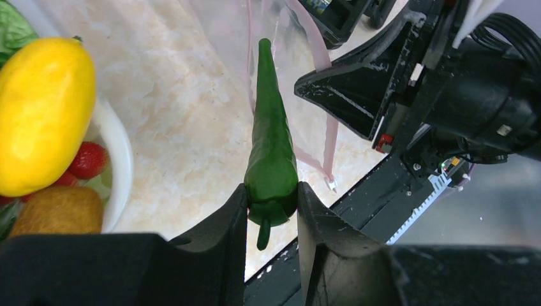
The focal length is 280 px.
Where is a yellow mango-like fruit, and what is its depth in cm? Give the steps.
Location: (48, 74)
Edges: (48, 37), (48, 185)
Size in the image = 185 - 37 = 148 px
Physical size ≈ 10.3 cm
Depth = focal length × physical size / size in the image = 280 × 10.3 / 148 = 19.5 cm
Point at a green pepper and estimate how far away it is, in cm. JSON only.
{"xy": [271, 178], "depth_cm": 14.8}
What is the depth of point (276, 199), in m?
0.14
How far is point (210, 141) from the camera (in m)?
0.41
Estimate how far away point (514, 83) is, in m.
0.14
